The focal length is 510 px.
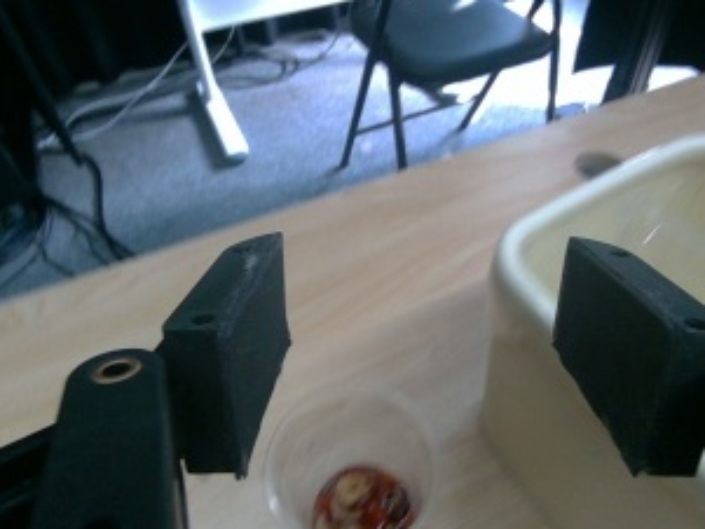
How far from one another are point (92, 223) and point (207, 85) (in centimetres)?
59.9

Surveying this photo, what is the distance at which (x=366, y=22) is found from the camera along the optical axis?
42.72 inches

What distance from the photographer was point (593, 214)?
0.774ft

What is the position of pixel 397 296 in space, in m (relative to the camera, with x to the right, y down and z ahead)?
(0.034, 0.024, 0.381)

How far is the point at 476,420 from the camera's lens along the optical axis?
31.0 cm

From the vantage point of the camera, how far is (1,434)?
0.329 metres

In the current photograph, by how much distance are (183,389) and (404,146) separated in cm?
107.0

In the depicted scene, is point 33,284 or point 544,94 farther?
point 544,94

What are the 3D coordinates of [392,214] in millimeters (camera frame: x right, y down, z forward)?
(35, -44, 445)

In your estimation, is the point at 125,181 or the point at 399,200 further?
the point at 125,181

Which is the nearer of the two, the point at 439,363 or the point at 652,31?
the point at 439,363

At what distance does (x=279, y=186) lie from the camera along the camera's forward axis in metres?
1.450

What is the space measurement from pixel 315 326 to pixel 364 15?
0.956m

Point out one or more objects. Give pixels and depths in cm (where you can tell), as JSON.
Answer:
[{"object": "small clear cup", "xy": [357, 495]}, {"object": "tub", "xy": [703, 223], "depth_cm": 26.0}]

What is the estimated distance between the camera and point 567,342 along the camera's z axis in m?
0.099

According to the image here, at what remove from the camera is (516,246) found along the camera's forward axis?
20.7 cm

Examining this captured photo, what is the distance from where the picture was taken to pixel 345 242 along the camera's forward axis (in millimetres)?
424

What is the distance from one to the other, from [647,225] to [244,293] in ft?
0.830
